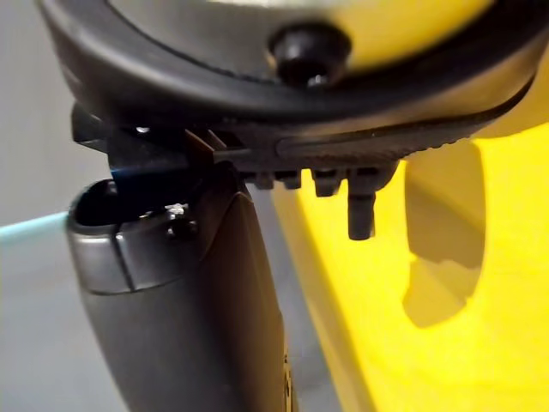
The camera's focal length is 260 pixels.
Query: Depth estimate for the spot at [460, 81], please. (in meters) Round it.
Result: around 0.05 meters
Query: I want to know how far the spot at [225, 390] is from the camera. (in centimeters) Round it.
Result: around 6 centimeters
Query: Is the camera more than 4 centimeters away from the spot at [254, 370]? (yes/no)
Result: yes
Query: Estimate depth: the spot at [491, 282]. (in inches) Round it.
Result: around 5 inches
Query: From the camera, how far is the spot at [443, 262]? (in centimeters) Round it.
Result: around 15 centimeters
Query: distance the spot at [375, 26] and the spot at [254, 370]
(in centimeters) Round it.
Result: around 9 centimeters
